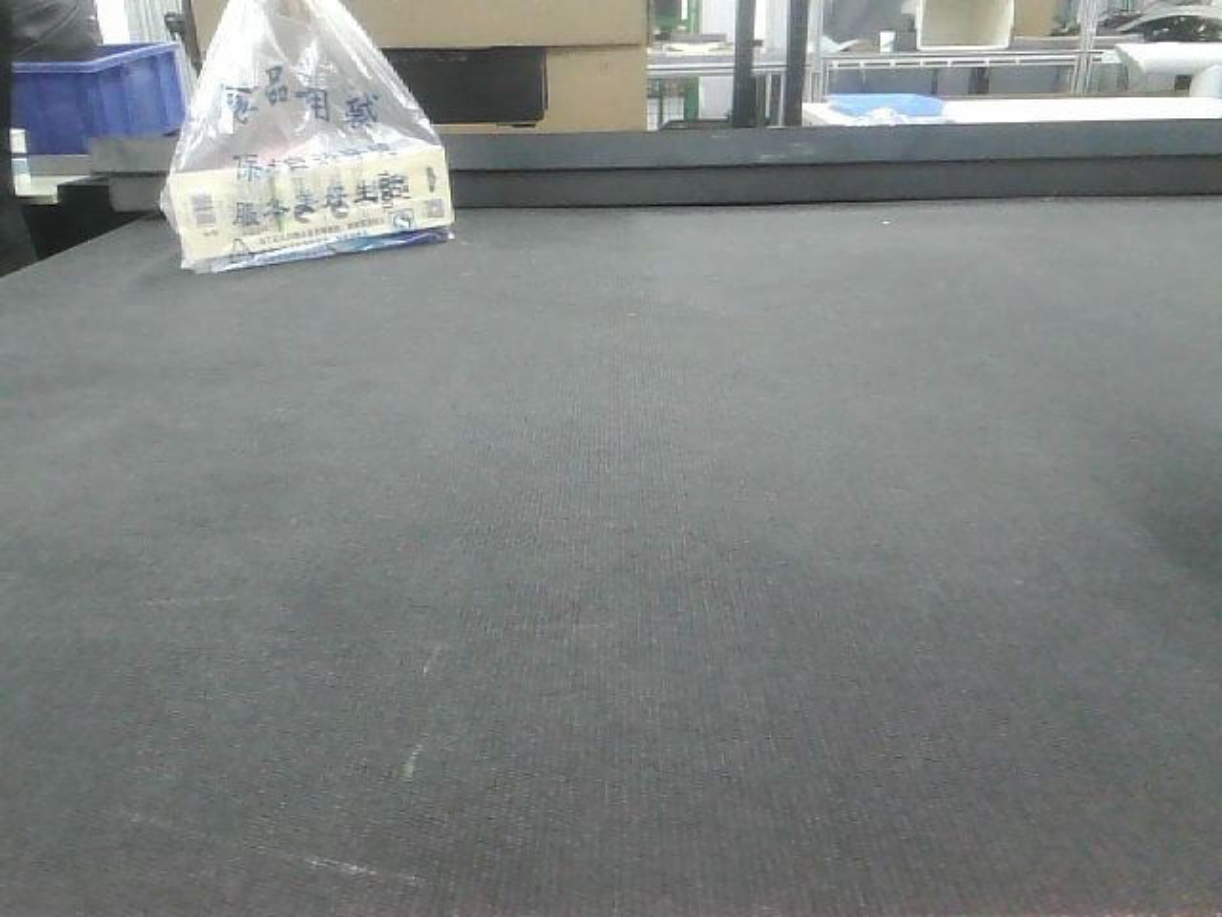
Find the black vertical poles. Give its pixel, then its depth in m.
(743, 52), 2.049 m
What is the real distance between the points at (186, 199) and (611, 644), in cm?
64.8
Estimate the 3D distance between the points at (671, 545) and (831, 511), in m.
0.07
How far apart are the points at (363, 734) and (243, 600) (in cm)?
9.4
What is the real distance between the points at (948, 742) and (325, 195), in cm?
73.6
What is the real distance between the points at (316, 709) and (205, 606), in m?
0.08
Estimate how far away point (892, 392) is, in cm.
52.0
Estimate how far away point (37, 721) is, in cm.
28.1
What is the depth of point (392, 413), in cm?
50.6
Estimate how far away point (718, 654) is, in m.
0.31
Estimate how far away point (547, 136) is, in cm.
103.6
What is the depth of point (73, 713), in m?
0.28
